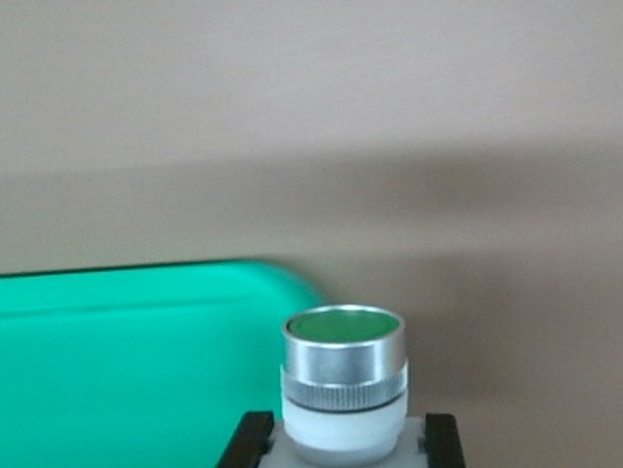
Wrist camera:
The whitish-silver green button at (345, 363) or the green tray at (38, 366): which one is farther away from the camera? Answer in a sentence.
The green tray is more distant.

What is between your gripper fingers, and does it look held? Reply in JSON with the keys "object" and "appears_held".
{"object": "push button with a silver ring and a white and grey base", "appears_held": true}

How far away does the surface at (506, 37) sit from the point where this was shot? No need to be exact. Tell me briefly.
Roughly 25 cm from the viewpoint.

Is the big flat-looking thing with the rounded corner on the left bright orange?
No, it is bright green with a slight teal tint.

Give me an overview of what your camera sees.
A push-button-like object with a coloured top and a shiny metal ring sits at the bottom, between two dark finger-like parts. A large, smooth green item with a rounded corner fills the lower left. Behind them is a plain greyish surface with soft, blurry shadows.

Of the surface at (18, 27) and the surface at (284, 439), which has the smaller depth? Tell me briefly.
Going with the surface at (284, 439).

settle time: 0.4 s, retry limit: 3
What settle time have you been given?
The settle time is 0.4 s.

